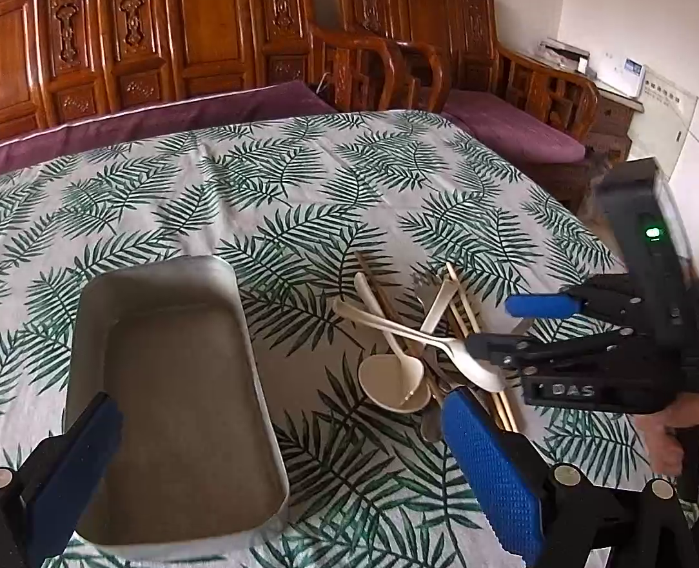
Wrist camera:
I need the actual distance from pixel (565, 139) to pixel (142, 123), not the on-screen one. 51.2 inches
Compare the depth of pixel (320, 126) and pixel (565, 139); which is closer to the camera? Pixel (320, 126)
does pixel (119, 131) sit further than 20 inches away from the lens
(yes/no) Yes
Verify: pixel (142, 123) has smaller depth from the camera than pixel (267, 100). (yes/no) Yes
Give the depth of pixel (79, 487) relative to the camera. 2.9 inches
What is the depth value of pixel (28, 107)? 34.0 inches
Pixel (79, 487) and pixel (320, 126): distance? 26.4 inches
